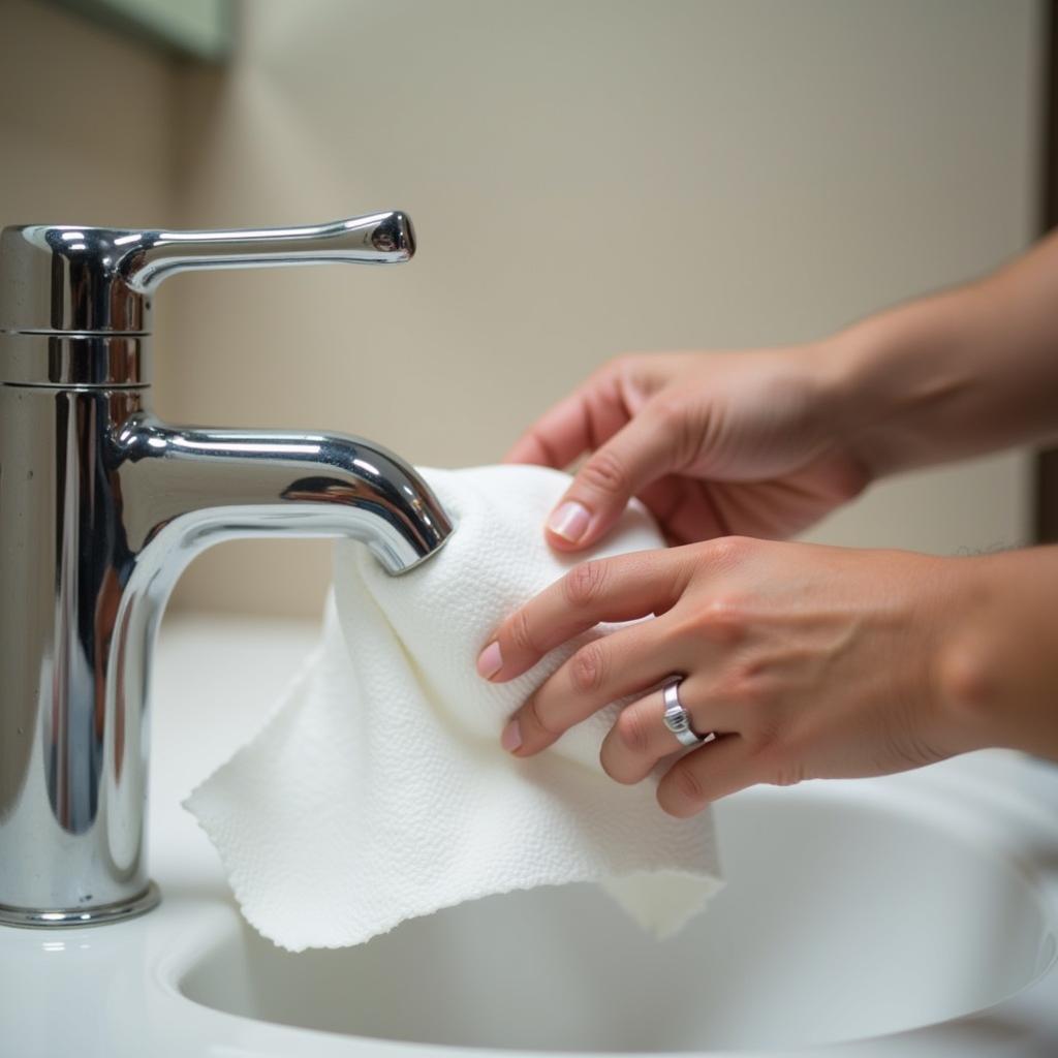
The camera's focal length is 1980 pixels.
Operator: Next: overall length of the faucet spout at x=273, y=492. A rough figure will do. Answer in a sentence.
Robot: Measured along its longest side, the faucet spout at x=273, y=492 is about 10cm.
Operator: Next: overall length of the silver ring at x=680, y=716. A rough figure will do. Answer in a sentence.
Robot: Measured along its longest side, the silver ring at x=680, y=716 is about 2cm.
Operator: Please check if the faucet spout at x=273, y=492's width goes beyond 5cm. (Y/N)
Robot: N
